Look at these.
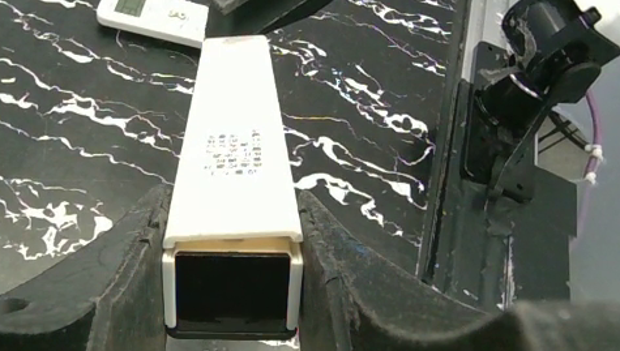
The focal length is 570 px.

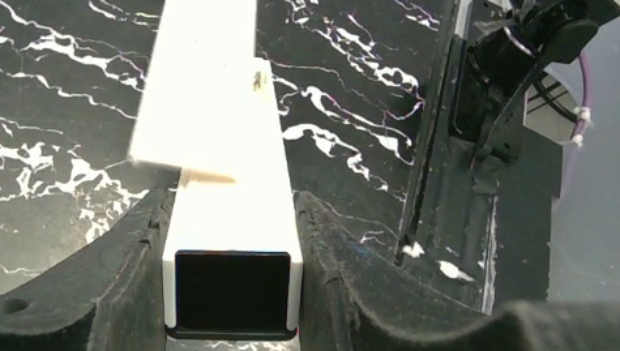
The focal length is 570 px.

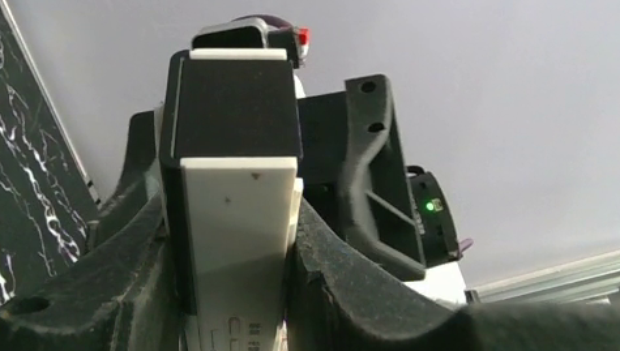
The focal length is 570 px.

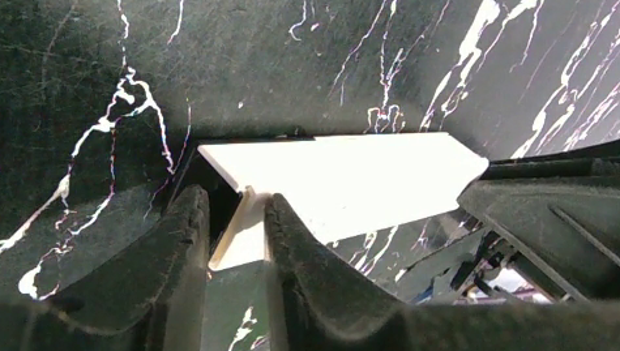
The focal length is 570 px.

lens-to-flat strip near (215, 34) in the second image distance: 16.5 centimetres
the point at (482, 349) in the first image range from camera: 4.4 centimetres
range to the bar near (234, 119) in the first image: 16.4 centimetres
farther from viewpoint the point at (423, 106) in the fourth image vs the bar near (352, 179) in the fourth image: The point at (423, 106) in the fourth image
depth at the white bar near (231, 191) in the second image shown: 13.3 centimetres
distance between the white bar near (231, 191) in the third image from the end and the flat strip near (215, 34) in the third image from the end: 5.7 centimetres
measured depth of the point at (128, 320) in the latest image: 6.4 centimetres
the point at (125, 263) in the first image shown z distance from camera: 9.3 centimetres
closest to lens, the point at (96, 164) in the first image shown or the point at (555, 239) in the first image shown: The point at (96, 164) in the first image shown
